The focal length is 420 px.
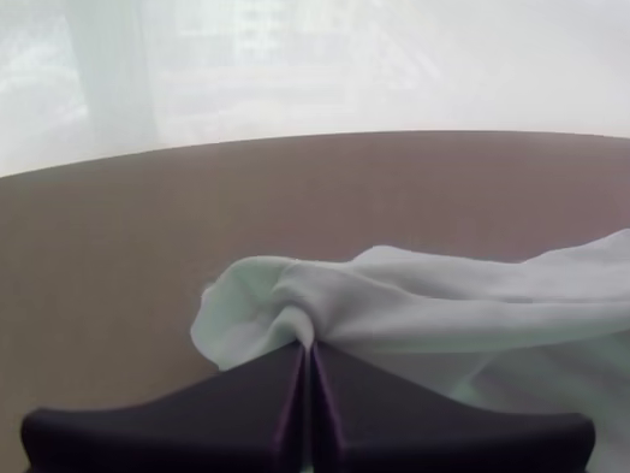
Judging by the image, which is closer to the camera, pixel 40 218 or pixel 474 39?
pixel 40 218

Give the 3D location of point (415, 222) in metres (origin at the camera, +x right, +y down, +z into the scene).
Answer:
(0.071, -0.010, 0.287)

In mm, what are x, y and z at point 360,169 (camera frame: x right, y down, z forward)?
(34, -51, 308)

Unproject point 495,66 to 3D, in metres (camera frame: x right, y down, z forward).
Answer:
(0.277, -0.259, 0.553)

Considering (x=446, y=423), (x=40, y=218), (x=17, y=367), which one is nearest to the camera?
(x=446, y=423)

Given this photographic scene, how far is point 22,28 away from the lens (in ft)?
1.056

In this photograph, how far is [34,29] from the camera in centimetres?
33.0

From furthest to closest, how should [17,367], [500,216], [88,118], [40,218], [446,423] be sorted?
[88,118]
[500,216]
[40,218]
[17,367]
[446,423]

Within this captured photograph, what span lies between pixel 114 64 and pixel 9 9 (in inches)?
5.85

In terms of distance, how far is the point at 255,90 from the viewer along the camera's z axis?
491 millimetres

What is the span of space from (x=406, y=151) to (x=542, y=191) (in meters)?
0.133

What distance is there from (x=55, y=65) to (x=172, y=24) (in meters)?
0.143

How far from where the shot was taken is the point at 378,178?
30.6 cm

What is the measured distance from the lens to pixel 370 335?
13.7 cm

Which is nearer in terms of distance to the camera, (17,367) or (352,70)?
(17,367)

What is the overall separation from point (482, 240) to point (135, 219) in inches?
9.60

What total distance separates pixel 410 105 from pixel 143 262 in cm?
45.9

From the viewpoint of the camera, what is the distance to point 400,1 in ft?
1.480

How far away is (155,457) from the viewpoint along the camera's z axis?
0.121 ft

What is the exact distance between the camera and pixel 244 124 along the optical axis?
522 mm

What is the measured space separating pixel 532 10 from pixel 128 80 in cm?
56.7

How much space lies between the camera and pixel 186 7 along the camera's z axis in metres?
0.387

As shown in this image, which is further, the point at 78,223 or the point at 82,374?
the point at 78,223
